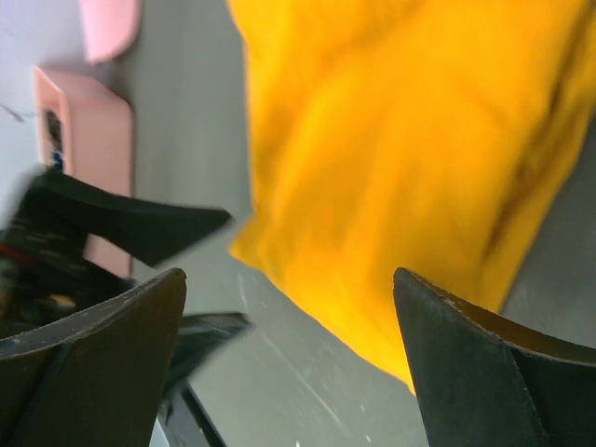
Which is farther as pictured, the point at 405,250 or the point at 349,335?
the point at 349,335

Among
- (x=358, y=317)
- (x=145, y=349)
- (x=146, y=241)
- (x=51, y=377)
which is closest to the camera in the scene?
(x=51, y=377)

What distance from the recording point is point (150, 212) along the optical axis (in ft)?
0.786

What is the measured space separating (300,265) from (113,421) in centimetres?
12.9

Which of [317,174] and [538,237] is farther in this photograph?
[317,174]

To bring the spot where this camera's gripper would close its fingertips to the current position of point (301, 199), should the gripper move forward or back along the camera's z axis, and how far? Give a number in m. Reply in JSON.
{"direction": "forward", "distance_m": 0.052}

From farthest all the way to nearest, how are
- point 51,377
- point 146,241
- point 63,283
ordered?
point 146,241 → point 63,283 → point 51,377

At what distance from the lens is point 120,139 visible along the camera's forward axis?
1.613ft

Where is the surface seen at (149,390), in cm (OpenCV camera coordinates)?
(-4.6, 5.0, 11.1)

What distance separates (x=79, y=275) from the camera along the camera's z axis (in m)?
0.212

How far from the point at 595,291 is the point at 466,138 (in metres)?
0.078

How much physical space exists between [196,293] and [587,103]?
1.262 ft

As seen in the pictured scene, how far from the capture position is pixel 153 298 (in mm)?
113

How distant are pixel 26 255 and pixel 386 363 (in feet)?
0.648

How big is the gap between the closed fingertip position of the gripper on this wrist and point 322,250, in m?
0.050

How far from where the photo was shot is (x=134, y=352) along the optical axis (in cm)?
10.0

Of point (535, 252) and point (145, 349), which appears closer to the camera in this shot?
point (145, 349)

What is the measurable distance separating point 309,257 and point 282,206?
0.034 metres

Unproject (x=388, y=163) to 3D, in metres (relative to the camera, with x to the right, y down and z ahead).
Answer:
(0.042, -0.029, 0.169)

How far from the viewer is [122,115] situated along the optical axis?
0.481 m

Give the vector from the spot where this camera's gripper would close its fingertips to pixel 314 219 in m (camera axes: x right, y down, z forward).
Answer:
(0.013, -0.024, 0.048)

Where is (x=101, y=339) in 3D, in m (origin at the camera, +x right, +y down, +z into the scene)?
(-0.045, 0.026, 0.083)

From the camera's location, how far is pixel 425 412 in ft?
0.373

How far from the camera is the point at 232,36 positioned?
0.984 feet

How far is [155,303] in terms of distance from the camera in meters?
0.115

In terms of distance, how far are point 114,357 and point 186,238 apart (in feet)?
0.575

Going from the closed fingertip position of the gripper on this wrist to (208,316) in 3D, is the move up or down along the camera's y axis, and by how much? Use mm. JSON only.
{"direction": "down", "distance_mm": 26}
